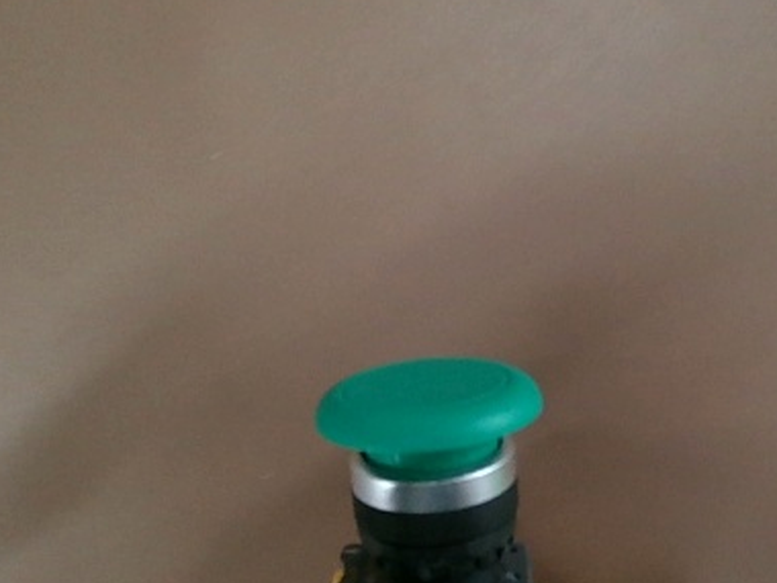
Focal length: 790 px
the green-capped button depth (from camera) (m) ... 0.127
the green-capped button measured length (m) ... 0.036
